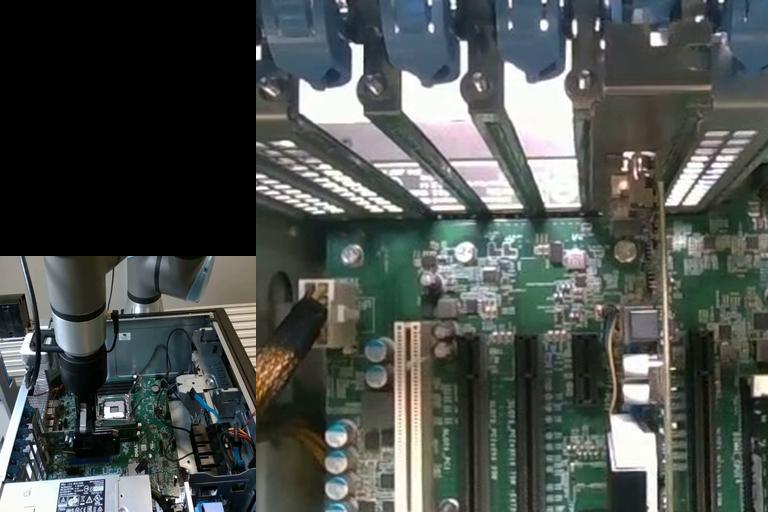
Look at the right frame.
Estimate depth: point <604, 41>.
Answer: 11.9 cm.
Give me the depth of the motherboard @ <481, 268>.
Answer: 23.2 cm.
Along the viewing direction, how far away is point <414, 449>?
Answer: 21.7 cm.
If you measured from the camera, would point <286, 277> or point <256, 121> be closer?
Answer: Point <256, 121>.
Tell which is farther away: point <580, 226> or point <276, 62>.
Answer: Point <580, 226>.
